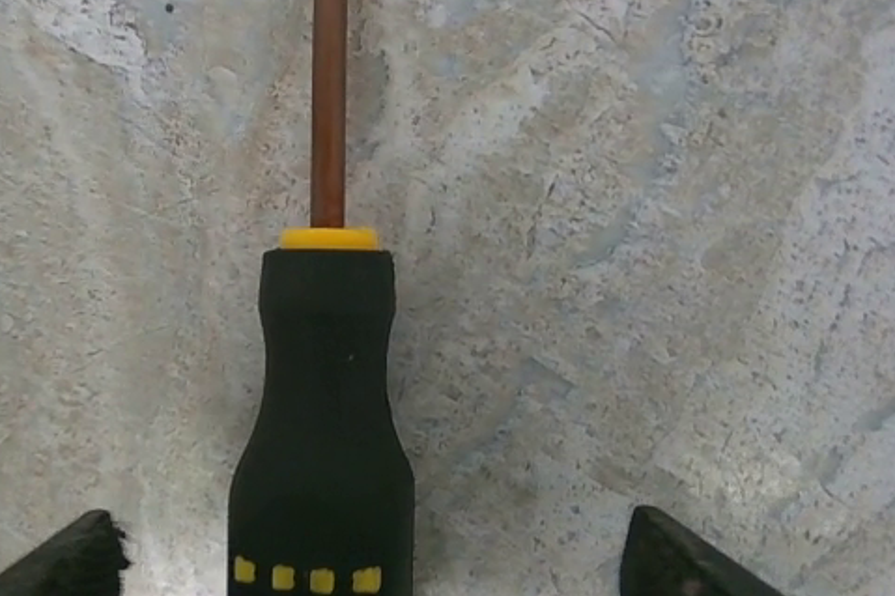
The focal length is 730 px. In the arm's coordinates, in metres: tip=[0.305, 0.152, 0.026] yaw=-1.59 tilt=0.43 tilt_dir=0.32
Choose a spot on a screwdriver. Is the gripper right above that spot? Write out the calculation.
Screwdriver: pixel (322, 469)
Going straight down, the gripper lands at: (372, 550)
Offset right in the image ≈ -0.005 m
Offset up in the image ≈ 0.012 m
Image right, in the arm's axes = (cos(yaw), sin(yaw)) = (cos(-1.59), sin(-1.59)) = (-0.019, -1.000)
Image up, in the arm's axes = (-sin(yaw), cos(yaw)) = (1.000, -0.019)
Move = offset right × image right + offset up × image up = -0.005 × (-0.019, -1.000) + 0.012 × (1.000, -0.019) = (0.012, 0.005) m
Goal = tip + move = (0.305, 0.152) + (0.012, 0.005) = (0.317, 0.157) m
Length of the move = √(0.012² + 0.005²) = 0.013 m
Lined up (within 0.02 m)? 0.013 < 0.02, so yes
